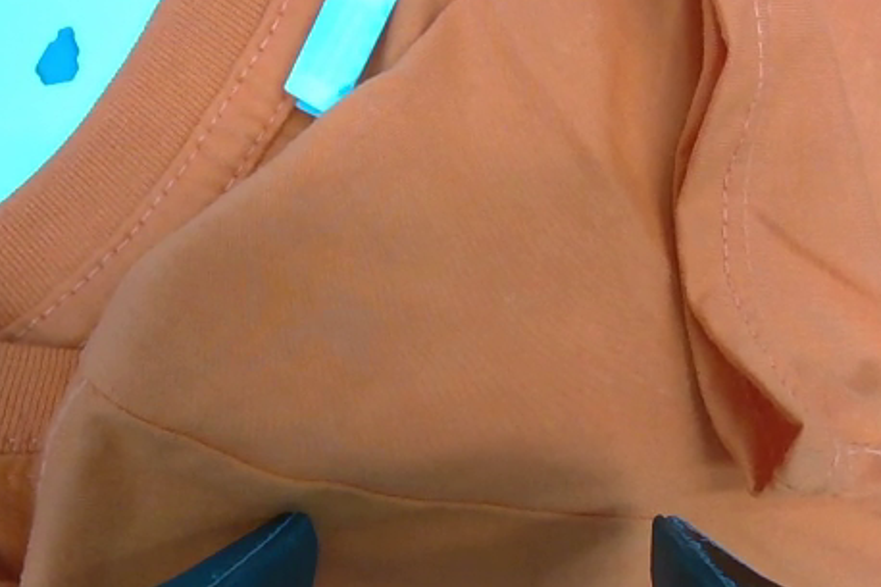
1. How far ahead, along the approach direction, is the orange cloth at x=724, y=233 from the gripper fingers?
Looks like 0.053 m.
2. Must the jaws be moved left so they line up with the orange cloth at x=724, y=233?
no
